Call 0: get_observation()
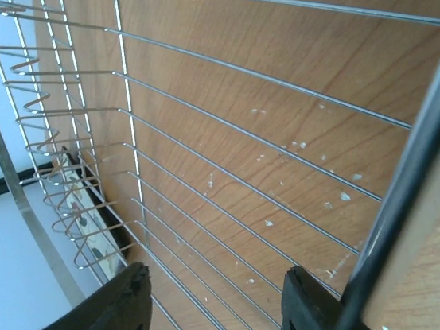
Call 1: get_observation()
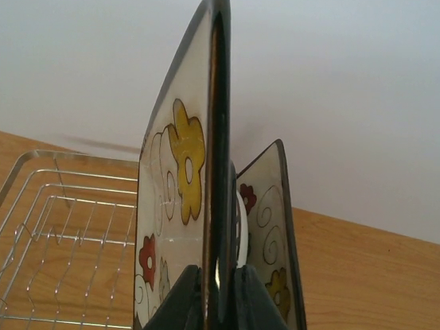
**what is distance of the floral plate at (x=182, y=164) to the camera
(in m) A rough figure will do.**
Approximately 0.12 m.

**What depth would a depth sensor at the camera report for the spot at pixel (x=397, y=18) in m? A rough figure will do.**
Approximately 0.28 m.

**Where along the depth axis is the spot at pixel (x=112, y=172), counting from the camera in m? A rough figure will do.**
Approximately 0.54 m.

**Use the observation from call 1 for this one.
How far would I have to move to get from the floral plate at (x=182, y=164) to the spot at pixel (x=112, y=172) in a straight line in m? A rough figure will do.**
Approximately 0.45 m.

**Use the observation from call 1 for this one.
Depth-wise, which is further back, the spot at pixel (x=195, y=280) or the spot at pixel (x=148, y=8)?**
The spot at pixel (x=148, y=8).

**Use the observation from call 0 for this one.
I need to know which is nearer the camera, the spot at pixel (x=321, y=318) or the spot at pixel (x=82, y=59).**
The spot at pixel (x=321, y=318).

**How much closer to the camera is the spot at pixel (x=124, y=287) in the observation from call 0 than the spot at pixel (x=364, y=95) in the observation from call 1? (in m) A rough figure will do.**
0.27 m.

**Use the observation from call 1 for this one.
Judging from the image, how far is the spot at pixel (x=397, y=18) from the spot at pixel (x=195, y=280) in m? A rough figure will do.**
Approximately 0.31 m.

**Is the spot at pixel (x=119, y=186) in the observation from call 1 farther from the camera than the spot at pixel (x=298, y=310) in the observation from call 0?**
Yep.

